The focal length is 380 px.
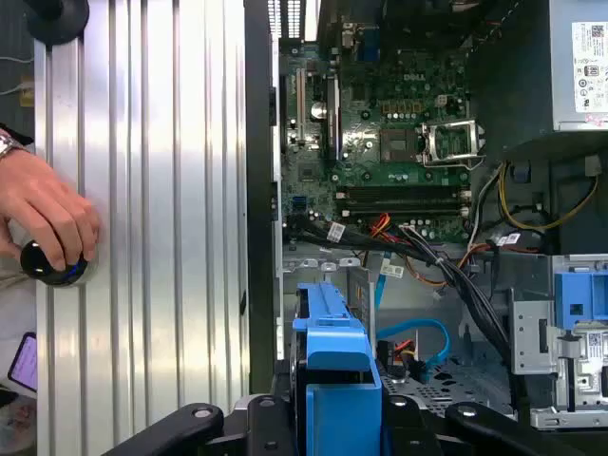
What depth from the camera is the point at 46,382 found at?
45.8 centimetres

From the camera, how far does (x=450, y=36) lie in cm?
39.3

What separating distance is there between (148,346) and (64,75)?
356 mm

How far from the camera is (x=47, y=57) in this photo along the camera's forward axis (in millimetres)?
470

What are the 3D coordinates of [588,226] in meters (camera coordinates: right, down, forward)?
(0.312, -0.006, 0.405)

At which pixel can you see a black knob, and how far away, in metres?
[36,260], 0.411 metres

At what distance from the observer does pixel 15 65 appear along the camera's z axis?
1.35 meters

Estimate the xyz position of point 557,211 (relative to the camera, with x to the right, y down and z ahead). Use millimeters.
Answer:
(313, -25, 457)

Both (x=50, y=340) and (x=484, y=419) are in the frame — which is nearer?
(x=484, y=419)

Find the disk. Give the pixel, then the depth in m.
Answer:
(336,352), 0.109 m

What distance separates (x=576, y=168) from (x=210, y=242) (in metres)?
0.44

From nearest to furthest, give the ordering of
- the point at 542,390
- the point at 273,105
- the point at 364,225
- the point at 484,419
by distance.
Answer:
the point at 484,419, the point at 273,105, the point at 542,390, the point at 364,225

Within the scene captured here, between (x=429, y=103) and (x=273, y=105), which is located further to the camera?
(x=429, y=103)

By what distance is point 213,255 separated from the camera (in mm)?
468

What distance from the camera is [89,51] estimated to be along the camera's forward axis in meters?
0.47

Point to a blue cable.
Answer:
(421,322)

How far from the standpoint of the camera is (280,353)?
11.71 inches

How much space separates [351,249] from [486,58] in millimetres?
268

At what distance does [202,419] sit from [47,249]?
1.240 feet

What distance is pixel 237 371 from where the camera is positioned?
46.6 cm
